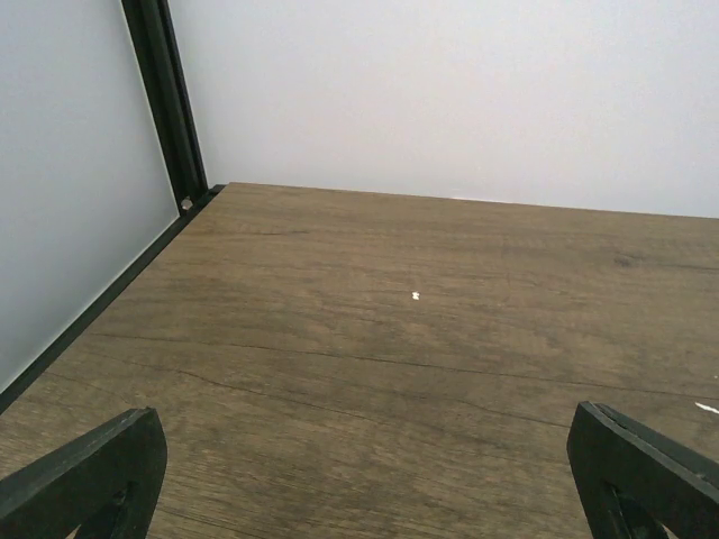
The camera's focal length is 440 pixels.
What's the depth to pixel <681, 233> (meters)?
0.396 m
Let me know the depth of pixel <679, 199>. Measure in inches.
17.1 in
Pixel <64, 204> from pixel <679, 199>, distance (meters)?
0.556 m
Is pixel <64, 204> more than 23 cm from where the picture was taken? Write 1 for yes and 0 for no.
1
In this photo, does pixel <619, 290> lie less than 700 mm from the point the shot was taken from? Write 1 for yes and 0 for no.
1
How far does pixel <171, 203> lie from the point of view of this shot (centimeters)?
48.1 cm
